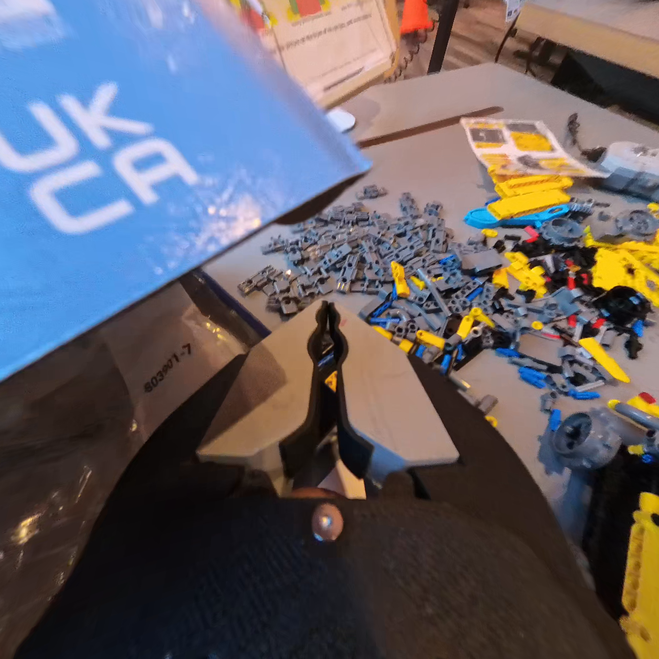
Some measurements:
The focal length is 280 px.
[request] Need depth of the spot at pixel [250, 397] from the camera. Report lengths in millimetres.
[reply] 79
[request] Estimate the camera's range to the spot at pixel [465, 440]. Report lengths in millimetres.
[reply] 68
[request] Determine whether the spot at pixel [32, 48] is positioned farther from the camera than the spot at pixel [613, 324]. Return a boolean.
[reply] false
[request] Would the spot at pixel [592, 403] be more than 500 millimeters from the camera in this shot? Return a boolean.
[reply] false
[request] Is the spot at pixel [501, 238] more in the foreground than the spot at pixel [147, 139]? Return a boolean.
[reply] false
